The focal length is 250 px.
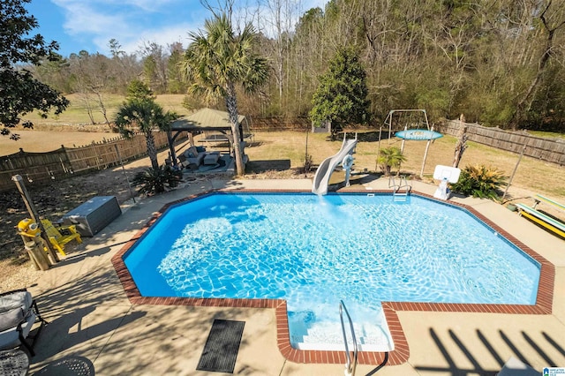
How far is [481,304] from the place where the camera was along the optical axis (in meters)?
5.93

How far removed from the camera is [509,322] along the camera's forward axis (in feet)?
17.9

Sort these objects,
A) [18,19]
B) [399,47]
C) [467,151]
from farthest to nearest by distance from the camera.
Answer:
1. [399,47]
2. [467,151]
3. [18,19]

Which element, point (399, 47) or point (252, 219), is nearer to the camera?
point (252, 219)

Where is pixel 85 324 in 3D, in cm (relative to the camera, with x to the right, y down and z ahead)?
(-437, 302, 544)

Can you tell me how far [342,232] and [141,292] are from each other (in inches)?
284

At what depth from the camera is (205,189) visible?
13.0 metres

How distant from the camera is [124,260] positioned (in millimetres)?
7879

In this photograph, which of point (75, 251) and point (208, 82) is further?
point (208, 82)

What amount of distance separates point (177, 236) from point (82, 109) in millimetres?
52143

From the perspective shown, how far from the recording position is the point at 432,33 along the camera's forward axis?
3055 centimetres

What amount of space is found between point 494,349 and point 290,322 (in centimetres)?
424

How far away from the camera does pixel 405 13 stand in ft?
102

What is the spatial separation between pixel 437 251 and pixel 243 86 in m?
11.3

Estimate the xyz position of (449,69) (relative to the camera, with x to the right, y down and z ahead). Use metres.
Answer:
(18.39, -13.05, 27.03)

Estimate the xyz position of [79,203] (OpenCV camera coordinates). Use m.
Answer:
(-9.27, 0.70, 11.20)

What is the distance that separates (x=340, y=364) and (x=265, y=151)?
57.0 feet

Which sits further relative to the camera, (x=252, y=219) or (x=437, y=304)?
(x=252, y=219)

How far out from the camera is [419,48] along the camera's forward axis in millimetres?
32312

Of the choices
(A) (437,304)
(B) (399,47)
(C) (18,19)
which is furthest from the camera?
(B) (399,47)

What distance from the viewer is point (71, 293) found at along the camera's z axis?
633cm

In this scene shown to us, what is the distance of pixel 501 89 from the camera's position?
22609 mm

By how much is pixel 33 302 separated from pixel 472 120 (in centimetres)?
3357
